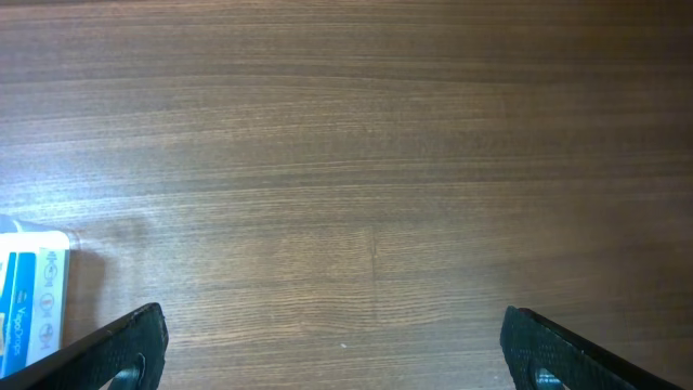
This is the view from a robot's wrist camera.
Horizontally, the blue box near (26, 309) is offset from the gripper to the left.
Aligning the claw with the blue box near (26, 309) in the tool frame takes 27 centimeters to the left and 14 centimeters down.
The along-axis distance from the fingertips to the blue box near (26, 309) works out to 15 centimeters.
